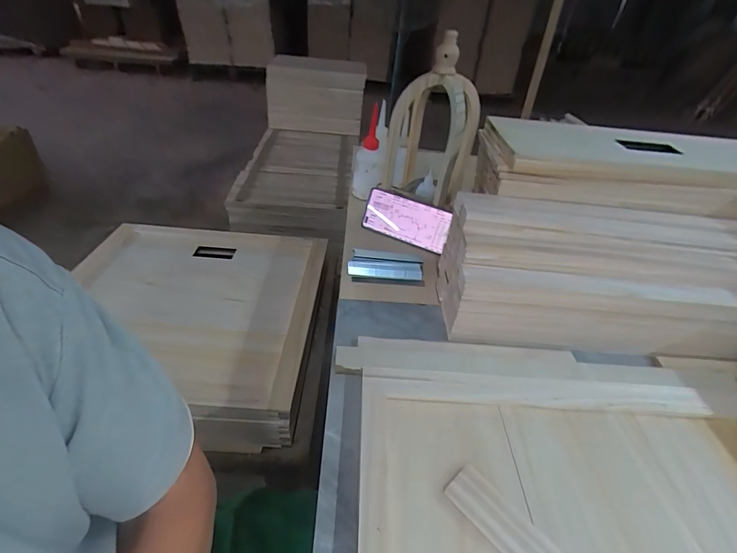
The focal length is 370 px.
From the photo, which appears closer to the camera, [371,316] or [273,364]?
[371,316]

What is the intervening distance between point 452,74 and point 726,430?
1.863ft

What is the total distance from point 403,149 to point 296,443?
1.940 ft

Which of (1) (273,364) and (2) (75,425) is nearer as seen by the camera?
(2) (75,425)

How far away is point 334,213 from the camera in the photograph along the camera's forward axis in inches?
51.08

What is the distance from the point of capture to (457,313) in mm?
468

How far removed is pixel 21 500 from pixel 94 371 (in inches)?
2.68

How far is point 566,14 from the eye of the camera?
1303 millimetres

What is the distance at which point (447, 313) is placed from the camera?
51.3 centimetres

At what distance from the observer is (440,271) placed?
58.3 cm

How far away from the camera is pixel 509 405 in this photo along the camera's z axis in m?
0.41

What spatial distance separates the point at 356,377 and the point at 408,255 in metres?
0.26

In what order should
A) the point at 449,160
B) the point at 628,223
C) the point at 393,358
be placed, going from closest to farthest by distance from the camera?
the point at 393,358 → the point at 628,223 → the point at 449,160

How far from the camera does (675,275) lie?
0.46 meters

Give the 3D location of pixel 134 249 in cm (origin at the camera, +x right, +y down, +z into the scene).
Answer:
(-48.6, -5.6, 77.4)

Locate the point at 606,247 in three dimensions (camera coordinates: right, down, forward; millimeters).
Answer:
(302, -37, 472)

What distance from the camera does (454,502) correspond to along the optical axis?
32.8 cm

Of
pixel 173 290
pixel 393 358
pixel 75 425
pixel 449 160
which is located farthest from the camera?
pixel 173 290

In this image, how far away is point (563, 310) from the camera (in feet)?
1.52

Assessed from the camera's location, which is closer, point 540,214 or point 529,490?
point 529,490

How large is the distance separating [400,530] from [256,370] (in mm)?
371

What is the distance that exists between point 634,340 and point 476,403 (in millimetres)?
242

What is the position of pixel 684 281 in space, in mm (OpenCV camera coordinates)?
(387, 6, 456)
